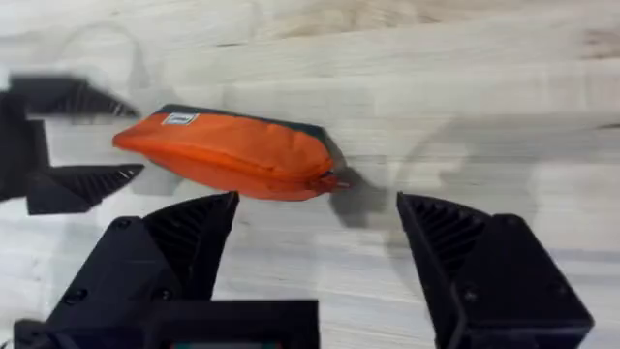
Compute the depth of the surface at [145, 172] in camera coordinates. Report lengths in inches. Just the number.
18.0
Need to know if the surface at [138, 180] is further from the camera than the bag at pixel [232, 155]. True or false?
true
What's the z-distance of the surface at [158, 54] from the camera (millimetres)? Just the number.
445
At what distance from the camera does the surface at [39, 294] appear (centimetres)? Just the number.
52.1
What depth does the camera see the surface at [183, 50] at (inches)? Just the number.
17.1
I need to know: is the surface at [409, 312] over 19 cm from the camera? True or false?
true
